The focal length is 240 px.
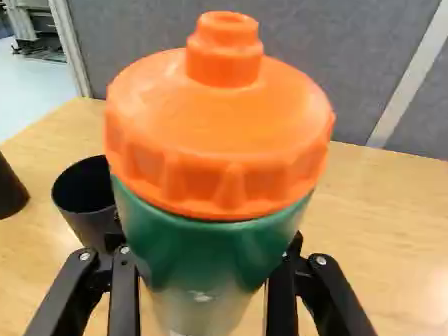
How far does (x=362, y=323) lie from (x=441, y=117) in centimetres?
68.7

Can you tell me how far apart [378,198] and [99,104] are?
0.763 meters

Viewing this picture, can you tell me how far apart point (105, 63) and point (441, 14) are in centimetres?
78.9

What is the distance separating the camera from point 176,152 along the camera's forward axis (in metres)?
0.051

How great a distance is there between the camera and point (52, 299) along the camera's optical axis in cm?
9.6

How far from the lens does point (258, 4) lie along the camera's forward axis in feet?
1.632

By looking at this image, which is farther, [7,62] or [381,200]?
[7,62]

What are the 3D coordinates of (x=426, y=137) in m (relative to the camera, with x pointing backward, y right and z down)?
(-0.623, 0.499, -0.077)

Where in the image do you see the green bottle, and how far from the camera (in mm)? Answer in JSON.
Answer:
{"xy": [210, 252], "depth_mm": 67}

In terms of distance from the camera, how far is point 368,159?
0.605 metres

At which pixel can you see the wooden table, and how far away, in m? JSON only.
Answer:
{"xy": [384, 221], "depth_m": 0.469}

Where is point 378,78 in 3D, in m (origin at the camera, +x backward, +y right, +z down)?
(-0.555, 0.348, -0.204)

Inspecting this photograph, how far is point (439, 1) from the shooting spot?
1.462ft

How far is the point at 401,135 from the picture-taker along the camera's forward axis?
63.1 centimetres

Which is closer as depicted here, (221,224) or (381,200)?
(221,224)

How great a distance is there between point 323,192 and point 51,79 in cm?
300.1

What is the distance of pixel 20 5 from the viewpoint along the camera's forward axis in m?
2.329

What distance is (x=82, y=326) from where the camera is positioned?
0.108 meters

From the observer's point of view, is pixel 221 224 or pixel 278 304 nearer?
pixel 221 224
